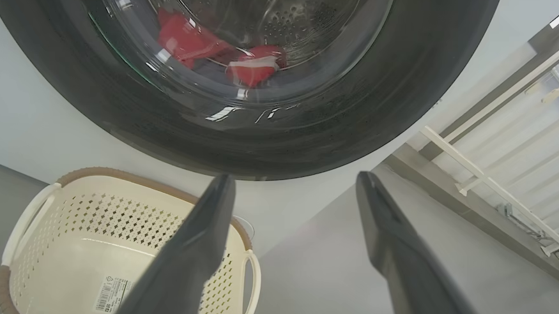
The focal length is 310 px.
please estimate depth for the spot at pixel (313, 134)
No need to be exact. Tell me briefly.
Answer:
38 centimetres.
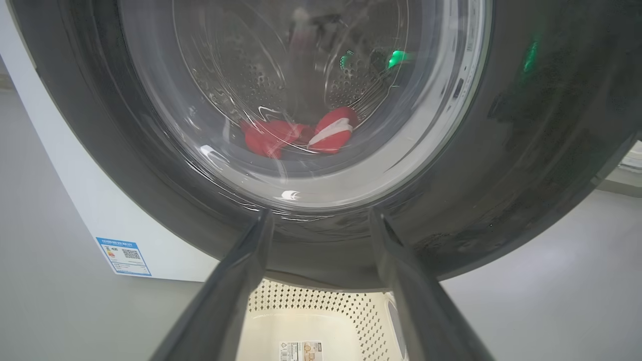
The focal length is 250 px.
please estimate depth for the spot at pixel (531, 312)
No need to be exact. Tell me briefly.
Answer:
61 centimetres.
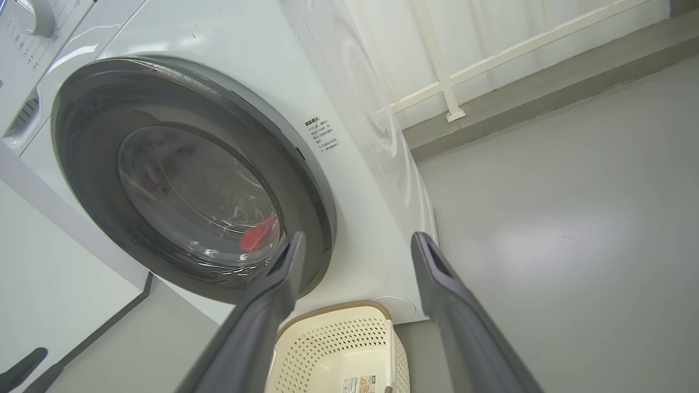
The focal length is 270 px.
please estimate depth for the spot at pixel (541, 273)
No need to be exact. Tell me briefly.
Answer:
54 centimetres.
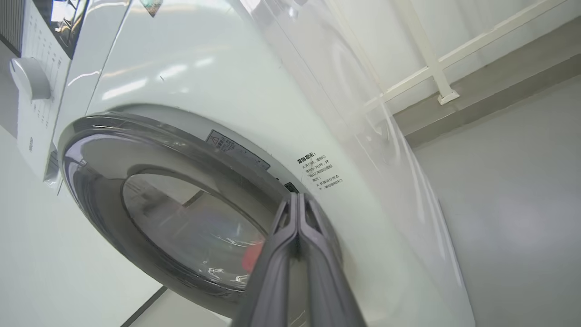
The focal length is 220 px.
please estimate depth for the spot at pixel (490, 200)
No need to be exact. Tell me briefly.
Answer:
57 centimetres.
